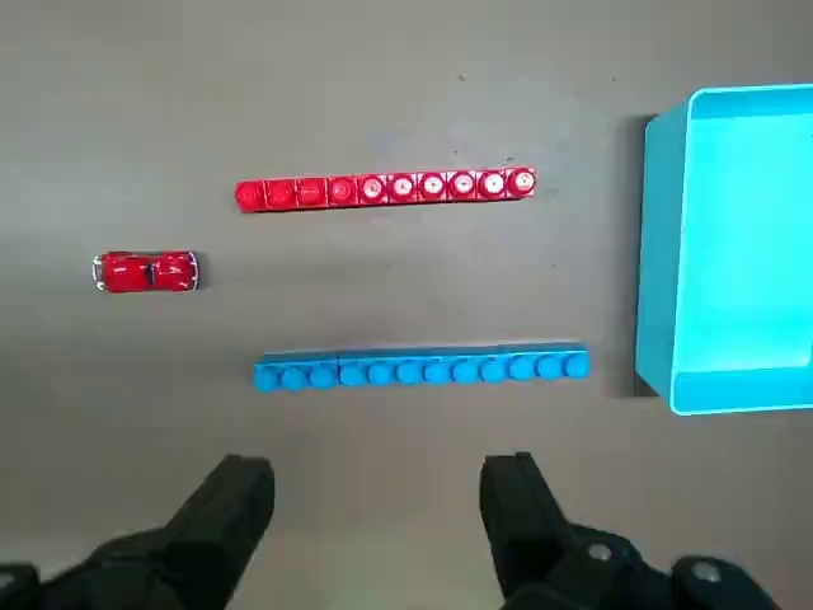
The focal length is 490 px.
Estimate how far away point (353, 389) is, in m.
0.600
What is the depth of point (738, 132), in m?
0.546
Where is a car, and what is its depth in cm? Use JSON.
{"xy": [146, 272], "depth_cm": 52.8}
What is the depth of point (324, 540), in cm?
63.9
